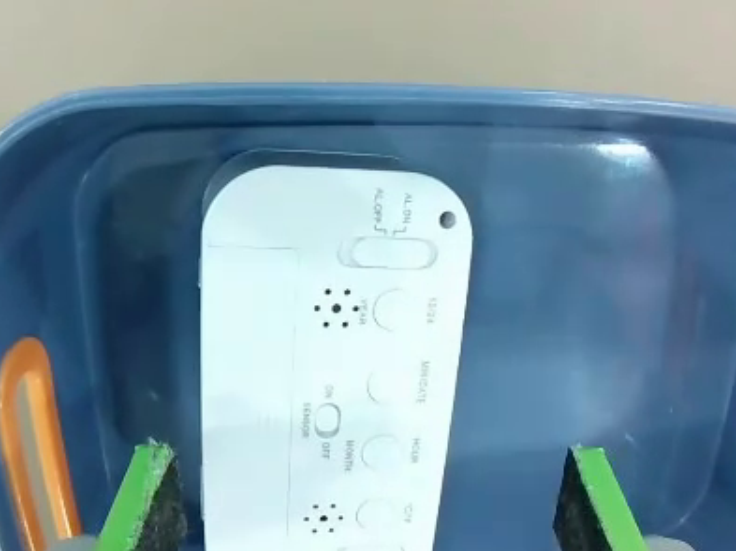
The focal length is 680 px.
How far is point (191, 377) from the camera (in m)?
0.22
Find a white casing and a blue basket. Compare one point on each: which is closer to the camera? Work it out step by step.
White casing: pixel (336, 270), depth: about 16.7 cm
Blue basket: pixel (665, 242), depth: about 24.0 cm
Compare the depths: 16.7 < 24.0
Closer to the camera: white casing
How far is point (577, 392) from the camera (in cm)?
25.1
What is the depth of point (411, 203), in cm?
16.6
